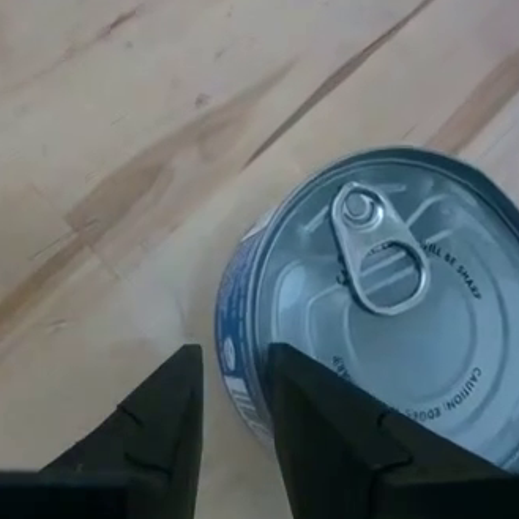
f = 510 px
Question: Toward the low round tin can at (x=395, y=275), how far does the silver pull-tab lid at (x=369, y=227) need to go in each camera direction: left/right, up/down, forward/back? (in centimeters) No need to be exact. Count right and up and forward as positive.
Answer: [1, -1, 0]

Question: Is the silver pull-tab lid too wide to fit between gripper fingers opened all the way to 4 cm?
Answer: No

